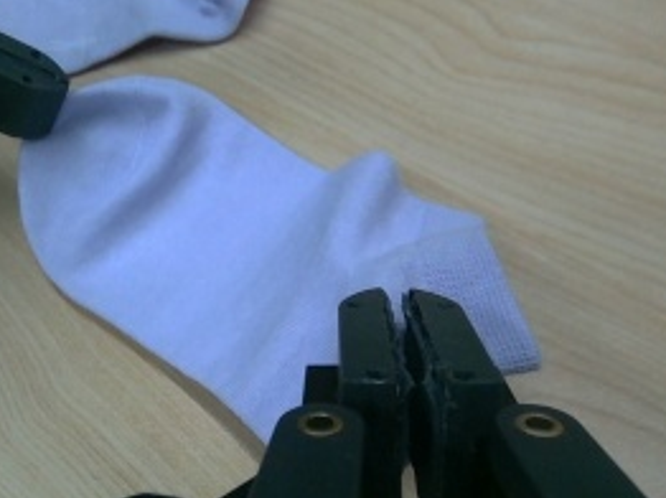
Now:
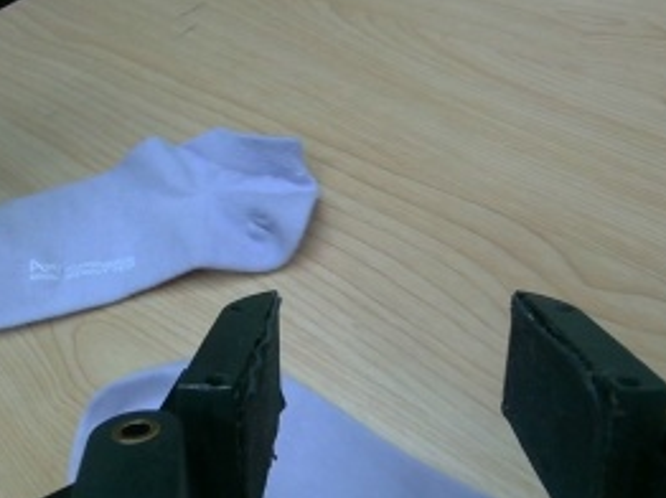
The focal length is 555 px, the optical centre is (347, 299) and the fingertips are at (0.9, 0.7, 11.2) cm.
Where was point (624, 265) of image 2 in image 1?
[540, 20]
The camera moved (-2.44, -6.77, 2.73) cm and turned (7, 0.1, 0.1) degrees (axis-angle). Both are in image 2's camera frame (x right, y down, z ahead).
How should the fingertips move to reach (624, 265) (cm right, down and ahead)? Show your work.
In image 1: (540, 20)
Lens distortion: small
Without the rotation = (540, 20) rotated by (-7, -0.1, -0.1) degrees = (529, 100)
Parallax in y = 100 - 265 = -165 px
Pixels from centre = 100 - 299 = -199 px
Depth = (focal length * move down - pixels from centre * move ahead) / parallax = (555 * (-6.77) - (-199) * 2.73) / (-165) = (-3757.35 - (-543.27)) / (-165) = -3214.08 / (-165) = 19.5 cm
Right of the camera = (x - centre x) * depth / focal length = (624 - 347) * 19.5 / 555 = 9.7 cm
Down from the camera = (y - centre y) * depth / focal length = (265 - 299) * 19.5 / 555 = -1.2 cm
Offset = (right, down, depth) - fingertips = (9.7, -1.2, 19.5) - (0.9, 0.7, 11.2) = (8.8, -1.9, 8.3) cm
Would the fingertips close on that exact spot? no
